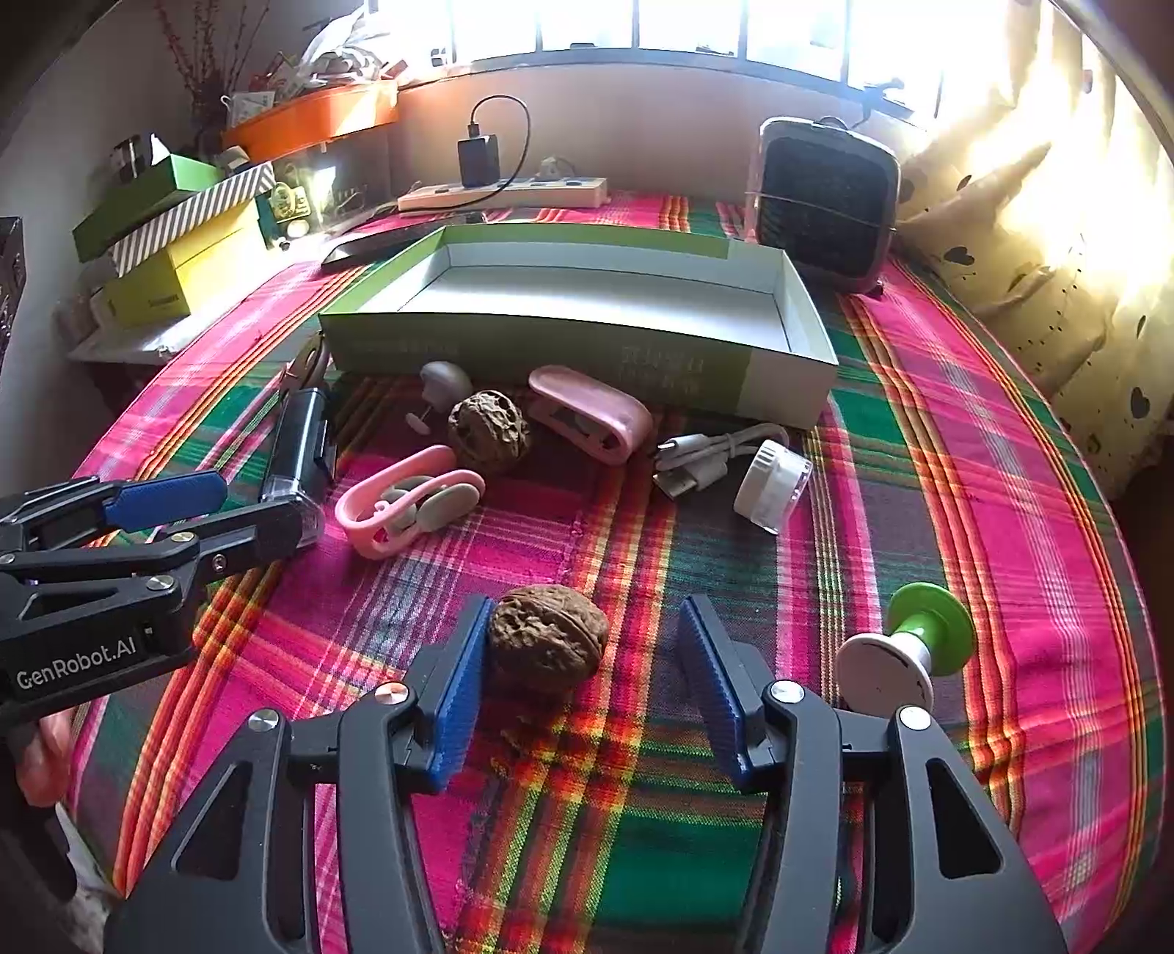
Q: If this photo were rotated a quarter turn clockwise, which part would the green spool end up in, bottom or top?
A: Bottom
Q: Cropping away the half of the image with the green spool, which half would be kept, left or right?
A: Left
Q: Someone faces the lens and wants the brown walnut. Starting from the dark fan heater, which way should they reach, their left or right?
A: Right
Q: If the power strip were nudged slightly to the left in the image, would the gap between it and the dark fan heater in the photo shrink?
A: No
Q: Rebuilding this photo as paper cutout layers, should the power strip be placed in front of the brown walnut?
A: No
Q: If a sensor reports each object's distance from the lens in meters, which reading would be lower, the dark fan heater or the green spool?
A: The green spool
